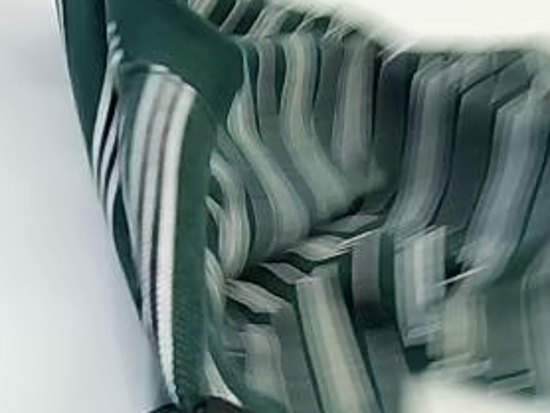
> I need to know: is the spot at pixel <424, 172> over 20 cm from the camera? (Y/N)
Y
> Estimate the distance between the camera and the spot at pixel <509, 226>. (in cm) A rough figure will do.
It's 26 cm away.
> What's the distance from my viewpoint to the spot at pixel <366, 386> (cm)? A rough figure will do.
20 cm.
